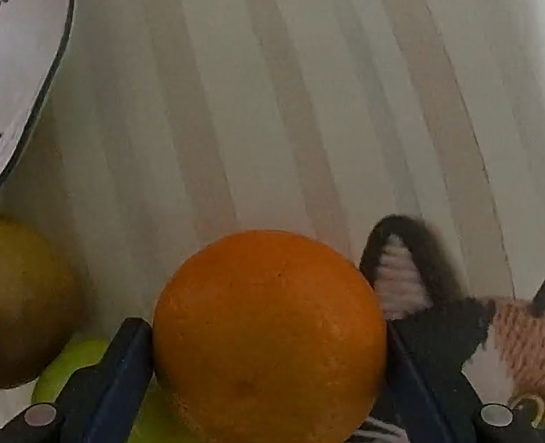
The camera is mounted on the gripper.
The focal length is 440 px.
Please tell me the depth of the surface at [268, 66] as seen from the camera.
about 5.6 inches
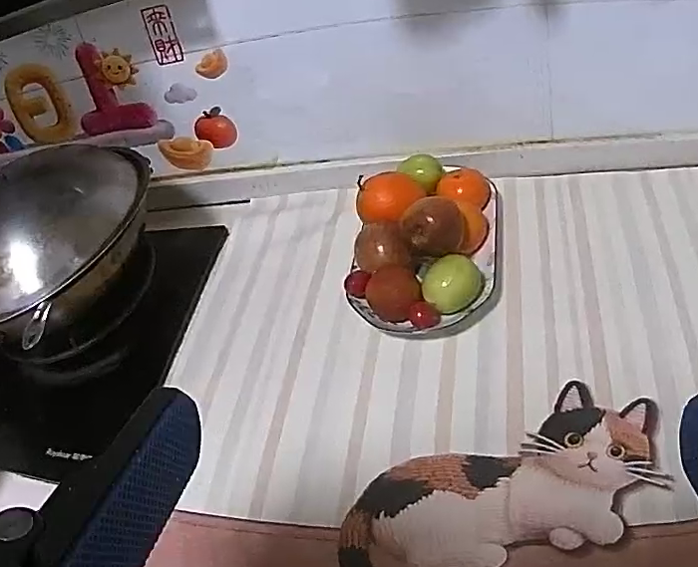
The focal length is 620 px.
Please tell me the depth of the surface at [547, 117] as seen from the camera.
about 28.2 inches
